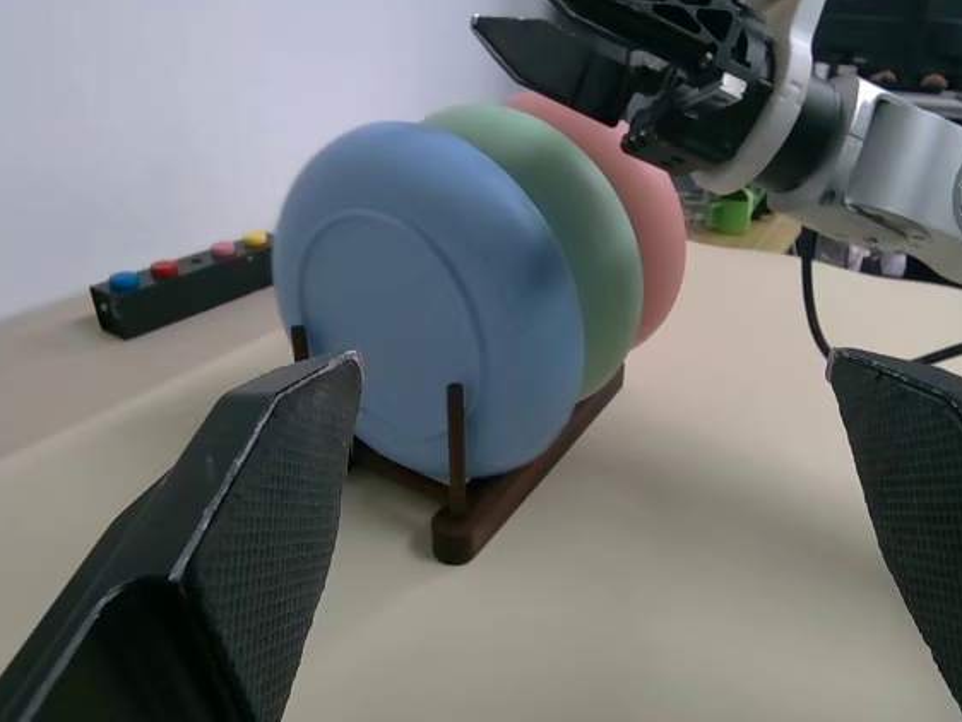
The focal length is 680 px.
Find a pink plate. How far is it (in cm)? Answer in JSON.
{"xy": [656, 235], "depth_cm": 40.6}
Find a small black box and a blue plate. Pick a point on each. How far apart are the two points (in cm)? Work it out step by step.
Small black box: pixel (175, 281), depth ≈ 58.1 cm
Blue plate: pixel (423, 320), depth ≈ 30.6 cm
Difference across the image ≈ 26.1 cm
Depth difference = 58.1 − 30.6 = 27.5 cm
Straight-line distance = √(difference across the image² + depth difference²) = √(26.1² + 27.5²) = 37.9 cm
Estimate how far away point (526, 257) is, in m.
0.285
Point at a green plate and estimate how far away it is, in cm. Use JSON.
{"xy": [579, 228], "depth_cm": 33.6}
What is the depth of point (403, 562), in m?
0.327
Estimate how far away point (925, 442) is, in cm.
7.7
